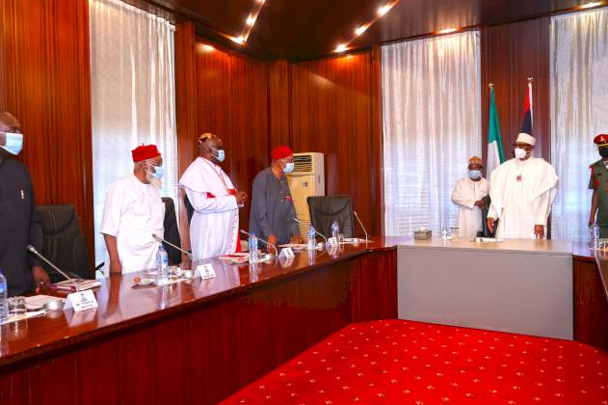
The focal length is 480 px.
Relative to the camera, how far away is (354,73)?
260 inches

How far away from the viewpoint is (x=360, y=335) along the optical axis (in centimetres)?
359

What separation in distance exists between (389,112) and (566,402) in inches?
183

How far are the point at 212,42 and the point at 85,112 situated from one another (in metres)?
2.25

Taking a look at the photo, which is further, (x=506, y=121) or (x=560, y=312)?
(x=506, y=121)

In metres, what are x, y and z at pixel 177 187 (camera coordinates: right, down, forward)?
(-1.40, -0.17, 5.33)

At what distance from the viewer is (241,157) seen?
247 inches

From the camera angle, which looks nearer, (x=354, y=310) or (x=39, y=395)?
(x=39, y=395)

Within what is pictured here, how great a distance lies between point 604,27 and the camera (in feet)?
17.2

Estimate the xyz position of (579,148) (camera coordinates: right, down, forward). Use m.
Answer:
(3.10, -0.61, 5.37)

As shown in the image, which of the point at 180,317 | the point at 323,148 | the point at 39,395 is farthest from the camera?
the point at 323,148

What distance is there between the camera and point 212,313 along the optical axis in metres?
2.42

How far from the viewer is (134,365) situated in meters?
1.99

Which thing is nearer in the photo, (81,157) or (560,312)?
(560,312)

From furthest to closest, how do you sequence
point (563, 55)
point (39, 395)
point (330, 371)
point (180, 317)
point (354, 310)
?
1. point (563, 55)
2. point (354, 310)
3. point (330, 371)
4. point (180, 317)
5. point (39, 395)

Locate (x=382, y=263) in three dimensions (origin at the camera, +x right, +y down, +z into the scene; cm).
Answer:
(65, 51, 396)

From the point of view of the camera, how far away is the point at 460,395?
97.4 inches

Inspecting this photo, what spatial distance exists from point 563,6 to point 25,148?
17.7ft

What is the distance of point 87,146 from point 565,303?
392 cm

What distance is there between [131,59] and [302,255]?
2.82 metres

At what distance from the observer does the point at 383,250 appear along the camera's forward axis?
3927mm

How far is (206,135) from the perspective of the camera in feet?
12.7

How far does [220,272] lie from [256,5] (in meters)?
3.29
